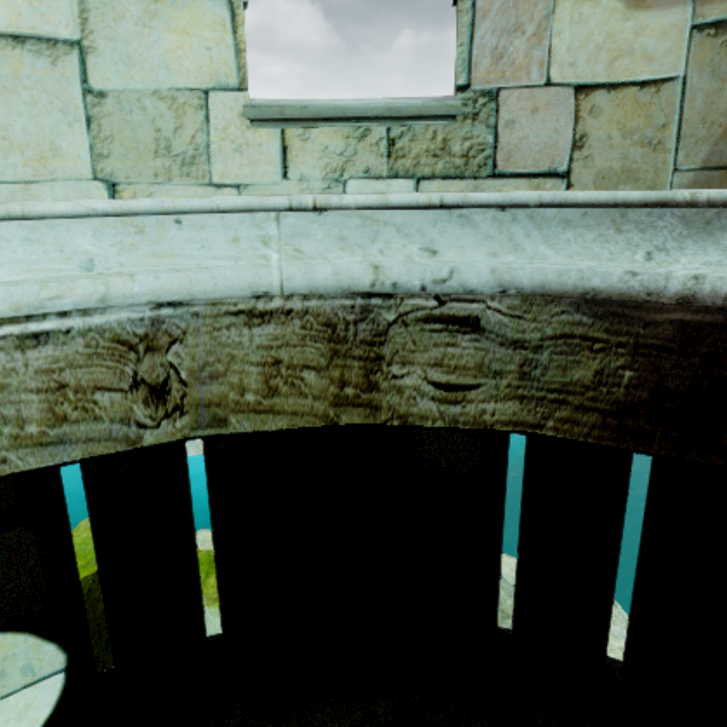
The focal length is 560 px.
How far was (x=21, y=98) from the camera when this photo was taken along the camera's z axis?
336 cm

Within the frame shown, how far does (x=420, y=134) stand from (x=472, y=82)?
19.2 inches

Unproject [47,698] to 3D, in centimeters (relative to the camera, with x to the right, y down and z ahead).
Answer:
(-254, 268, 451)

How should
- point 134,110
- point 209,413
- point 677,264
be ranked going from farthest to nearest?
point 134,110, point 209,413, point 677,264

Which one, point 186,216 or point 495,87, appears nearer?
point 186,216

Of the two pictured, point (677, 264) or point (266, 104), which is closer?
point (677, 264)

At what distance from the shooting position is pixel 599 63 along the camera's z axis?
3.61m

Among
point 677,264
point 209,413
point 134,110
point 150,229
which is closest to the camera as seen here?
point 677,264

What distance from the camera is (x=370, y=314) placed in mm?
1560

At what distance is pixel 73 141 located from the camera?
3571 millimetres

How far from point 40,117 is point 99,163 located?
1.38 feet

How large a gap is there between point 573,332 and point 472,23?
10.4ft

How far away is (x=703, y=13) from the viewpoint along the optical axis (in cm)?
331

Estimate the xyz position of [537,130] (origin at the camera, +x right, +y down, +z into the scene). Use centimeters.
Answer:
(120, -162, 383)

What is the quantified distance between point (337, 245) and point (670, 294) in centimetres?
84

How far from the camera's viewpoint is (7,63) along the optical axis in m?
3.28

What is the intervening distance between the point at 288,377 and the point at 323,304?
233mm

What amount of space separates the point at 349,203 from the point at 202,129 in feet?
9.25

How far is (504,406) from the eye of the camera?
5.22ft

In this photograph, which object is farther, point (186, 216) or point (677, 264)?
point (186, 216)

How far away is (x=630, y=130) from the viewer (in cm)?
367

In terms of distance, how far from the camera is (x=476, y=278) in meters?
1.44

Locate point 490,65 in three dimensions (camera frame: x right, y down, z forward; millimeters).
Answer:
(871, -2058, 3769)
